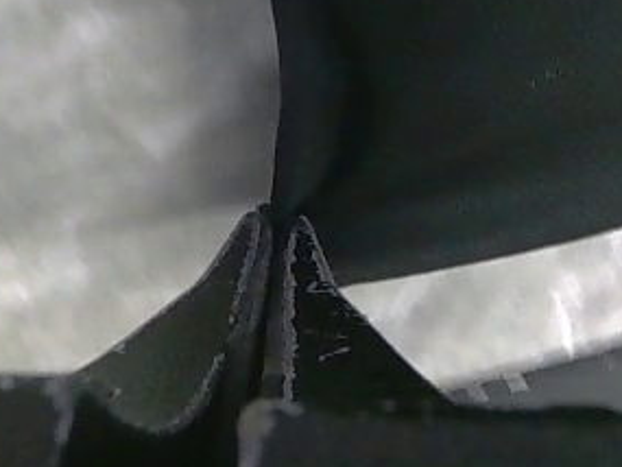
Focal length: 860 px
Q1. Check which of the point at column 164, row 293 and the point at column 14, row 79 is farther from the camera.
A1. point at column 164, row 293

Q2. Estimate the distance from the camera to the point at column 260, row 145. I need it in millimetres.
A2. 154

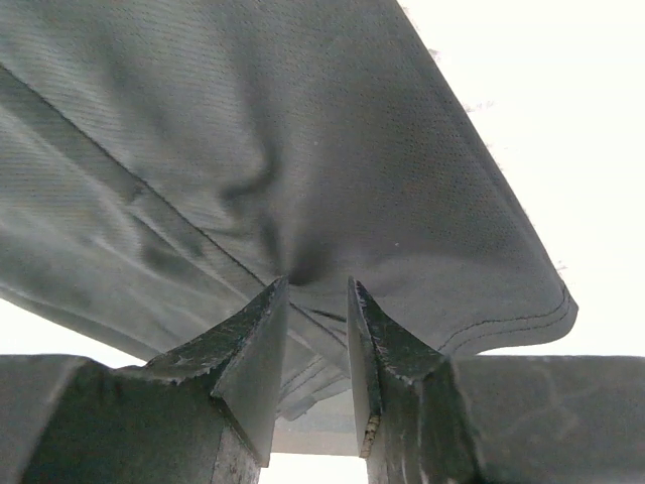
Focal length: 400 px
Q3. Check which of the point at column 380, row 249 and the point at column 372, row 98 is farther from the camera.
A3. point at column 380, row 249

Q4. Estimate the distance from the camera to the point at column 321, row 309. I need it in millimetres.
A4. 180

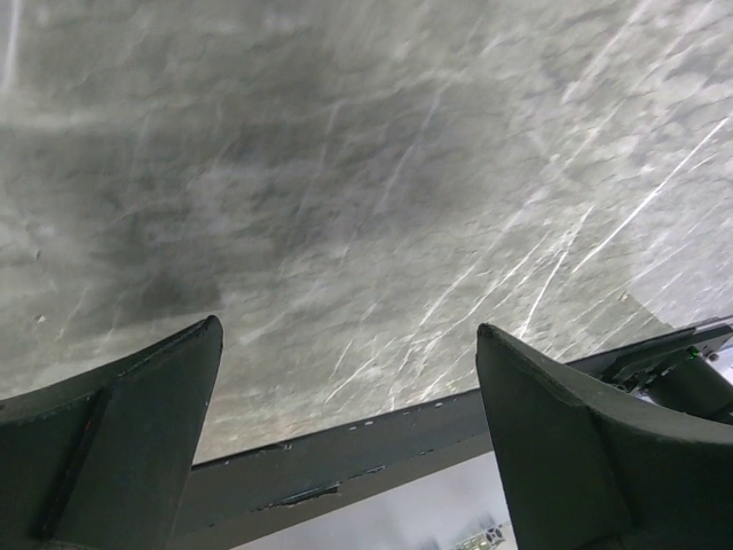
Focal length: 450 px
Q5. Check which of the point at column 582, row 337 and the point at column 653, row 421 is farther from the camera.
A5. point at column 582, row 337

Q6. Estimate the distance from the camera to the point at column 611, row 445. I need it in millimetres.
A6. 68

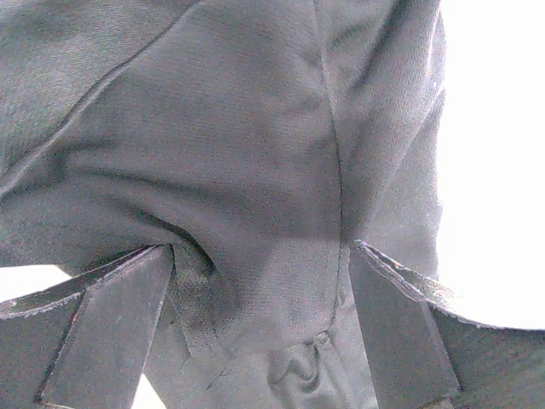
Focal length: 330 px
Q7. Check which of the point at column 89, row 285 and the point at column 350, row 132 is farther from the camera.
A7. point at column 350, row 132

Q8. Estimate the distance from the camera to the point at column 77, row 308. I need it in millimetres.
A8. 80

